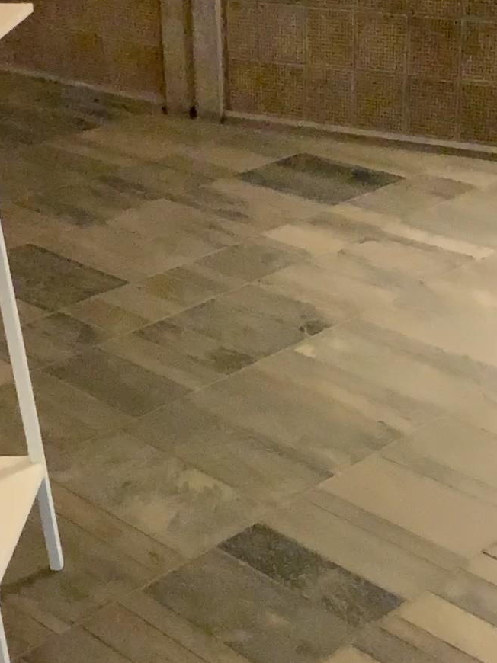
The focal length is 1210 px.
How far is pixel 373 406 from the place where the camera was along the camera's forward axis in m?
3.31

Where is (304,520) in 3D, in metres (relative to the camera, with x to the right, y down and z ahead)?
(0.13, 0.44, 2.81)

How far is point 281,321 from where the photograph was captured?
3836mm

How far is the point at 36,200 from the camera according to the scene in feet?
16.2

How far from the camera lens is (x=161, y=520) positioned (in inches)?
111

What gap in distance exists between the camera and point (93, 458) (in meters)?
3.10

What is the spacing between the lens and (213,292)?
13.3 feet

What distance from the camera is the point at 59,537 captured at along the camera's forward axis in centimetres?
279

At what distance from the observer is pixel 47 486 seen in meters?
2.95

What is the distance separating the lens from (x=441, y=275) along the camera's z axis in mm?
4146
